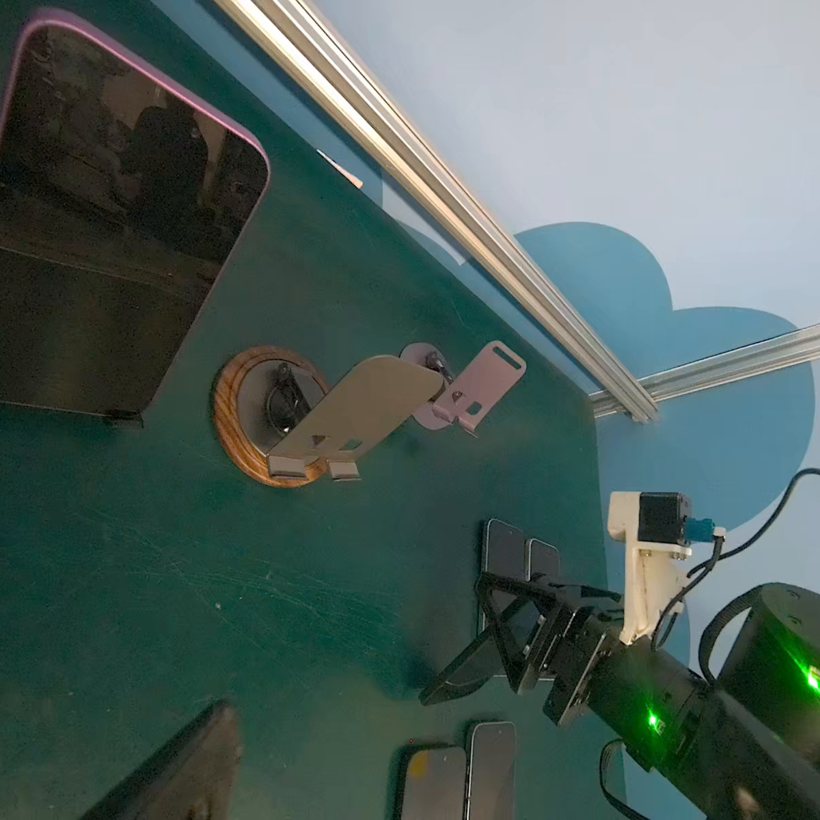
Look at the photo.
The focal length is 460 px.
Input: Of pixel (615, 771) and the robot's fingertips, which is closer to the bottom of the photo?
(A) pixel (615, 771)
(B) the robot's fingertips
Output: (A) pixel (615, 771)
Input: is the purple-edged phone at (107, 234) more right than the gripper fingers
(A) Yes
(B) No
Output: (B) No
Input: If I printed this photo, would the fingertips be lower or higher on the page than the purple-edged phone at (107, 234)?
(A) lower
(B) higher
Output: (A) lower
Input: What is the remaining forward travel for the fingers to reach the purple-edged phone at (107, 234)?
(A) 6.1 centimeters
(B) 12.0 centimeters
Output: (B) 12.0 centimeters
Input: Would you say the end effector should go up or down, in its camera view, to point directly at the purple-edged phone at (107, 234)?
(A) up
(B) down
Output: (A) up
